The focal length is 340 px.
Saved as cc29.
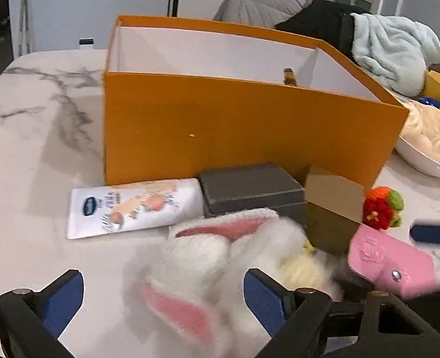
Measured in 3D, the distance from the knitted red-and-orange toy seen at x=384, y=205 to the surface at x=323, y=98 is 12 cm.
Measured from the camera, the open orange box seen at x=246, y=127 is 27 cm away.
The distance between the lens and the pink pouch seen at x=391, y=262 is 27 cm.
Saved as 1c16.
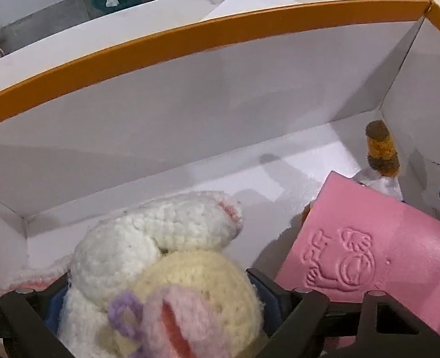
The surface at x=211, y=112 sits 18 cm from the camera.
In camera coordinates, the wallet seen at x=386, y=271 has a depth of 12 cm.
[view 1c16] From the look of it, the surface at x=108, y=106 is 15 cm from the camera.
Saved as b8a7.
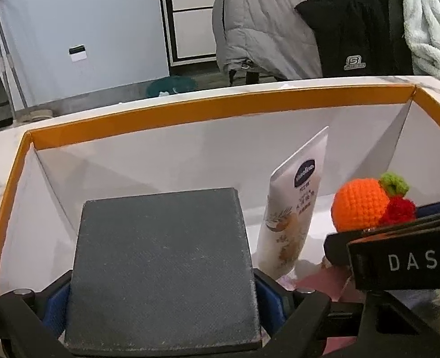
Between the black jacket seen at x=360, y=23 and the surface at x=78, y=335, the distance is 77 cm.
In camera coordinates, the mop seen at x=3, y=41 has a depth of 127 cm.
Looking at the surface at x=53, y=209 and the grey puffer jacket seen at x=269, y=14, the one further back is the grey puffer jacket seen at x=269, y=14.
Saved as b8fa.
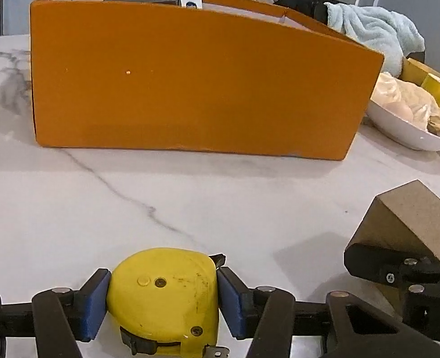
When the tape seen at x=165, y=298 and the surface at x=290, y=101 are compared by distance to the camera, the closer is the tape seen at x=165, y=298.
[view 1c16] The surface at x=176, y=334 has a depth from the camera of 8 cm.
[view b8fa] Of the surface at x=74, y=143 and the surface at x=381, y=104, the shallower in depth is the surface at x=74, y=143.
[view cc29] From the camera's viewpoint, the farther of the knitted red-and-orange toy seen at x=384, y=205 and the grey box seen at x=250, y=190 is the knitted red-and-orange toy.
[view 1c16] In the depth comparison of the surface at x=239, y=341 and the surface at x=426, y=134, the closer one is the surface at x=239, y=341.
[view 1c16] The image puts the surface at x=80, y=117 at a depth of 14 cm.
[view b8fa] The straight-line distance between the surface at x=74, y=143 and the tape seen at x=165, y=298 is 17 cm.
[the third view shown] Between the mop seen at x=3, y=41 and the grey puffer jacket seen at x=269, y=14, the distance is 128 cm.
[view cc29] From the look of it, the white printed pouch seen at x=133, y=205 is 26 cm from the camera.
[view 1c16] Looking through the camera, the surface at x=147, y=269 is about 9 cm away.
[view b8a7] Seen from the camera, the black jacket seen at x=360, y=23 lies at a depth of 65 cm.
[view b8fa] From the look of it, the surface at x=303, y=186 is 28 cm from the camera.
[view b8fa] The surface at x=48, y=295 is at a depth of 9 cm.
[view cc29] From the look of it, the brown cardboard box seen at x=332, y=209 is 27 cm from the camera.
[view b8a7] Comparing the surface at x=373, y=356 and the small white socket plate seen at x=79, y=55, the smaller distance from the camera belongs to the surface at x=373, y=356.
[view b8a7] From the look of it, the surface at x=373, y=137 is 26 cm from the camera.
